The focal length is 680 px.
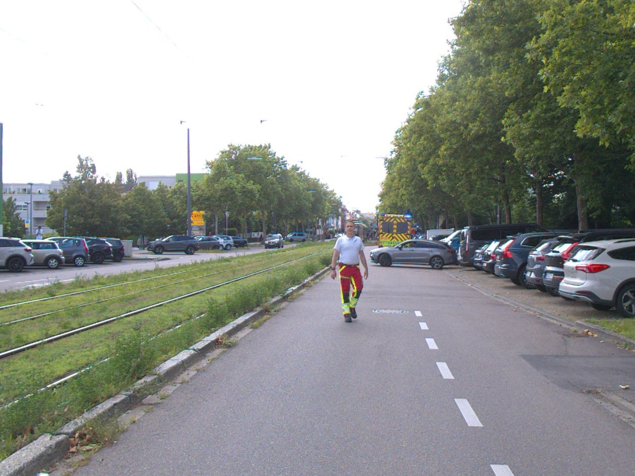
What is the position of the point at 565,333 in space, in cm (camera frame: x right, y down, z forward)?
(403, 149, 1088)

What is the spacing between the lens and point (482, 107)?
2622 cm

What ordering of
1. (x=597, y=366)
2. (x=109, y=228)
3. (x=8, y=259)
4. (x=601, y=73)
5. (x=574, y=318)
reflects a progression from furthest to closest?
(x=109, y=228)
(x=8, y=259)
(x=601, y=73)
(x=574, y=318)
(x=597, y=366)

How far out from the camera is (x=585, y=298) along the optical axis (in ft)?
43.1

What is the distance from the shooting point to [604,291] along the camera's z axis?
1293 cm

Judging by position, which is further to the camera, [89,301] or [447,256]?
[447,256]

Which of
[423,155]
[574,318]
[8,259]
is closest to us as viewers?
[574,318]

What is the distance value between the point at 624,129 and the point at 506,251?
18.8 ft

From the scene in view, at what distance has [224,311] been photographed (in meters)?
10.9

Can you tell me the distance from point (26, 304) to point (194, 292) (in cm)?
448

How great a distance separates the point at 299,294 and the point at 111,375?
10.8m

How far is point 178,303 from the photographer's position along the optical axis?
15010mm

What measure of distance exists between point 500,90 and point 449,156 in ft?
26.2

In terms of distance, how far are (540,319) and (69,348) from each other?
8340 mm

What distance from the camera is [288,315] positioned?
12.9 meters

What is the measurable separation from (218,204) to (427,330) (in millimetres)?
64563

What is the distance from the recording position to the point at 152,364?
23.5 feet

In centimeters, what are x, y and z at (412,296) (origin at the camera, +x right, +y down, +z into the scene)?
(245, 145, 1747)

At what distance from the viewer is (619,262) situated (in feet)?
42.6

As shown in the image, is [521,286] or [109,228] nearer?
[521,286]

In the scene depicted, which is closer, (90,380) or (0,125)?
(90,380)

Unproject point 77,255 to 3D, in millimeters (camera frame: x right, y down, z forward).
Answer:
(-13177, 926, 38143)

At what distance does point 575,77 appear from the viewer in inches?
667
